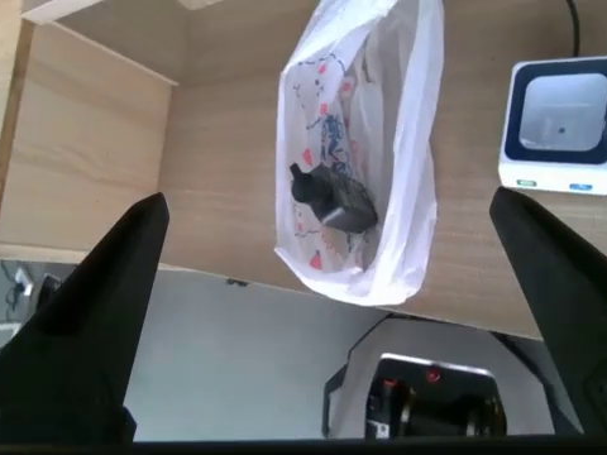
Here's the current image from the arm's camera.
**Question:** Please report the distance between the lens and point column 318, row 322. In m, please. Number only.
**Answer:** 1.371

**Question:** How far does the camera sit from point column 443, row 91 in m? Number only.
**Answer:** 0.494

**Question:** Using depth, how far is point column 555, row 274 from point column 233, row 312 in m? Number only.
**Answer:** 1.538

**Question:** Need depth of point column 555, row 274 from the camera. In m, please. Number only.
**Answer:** 0.093

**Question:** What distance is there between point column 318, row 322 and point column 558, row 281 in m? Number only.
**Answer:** 1.314

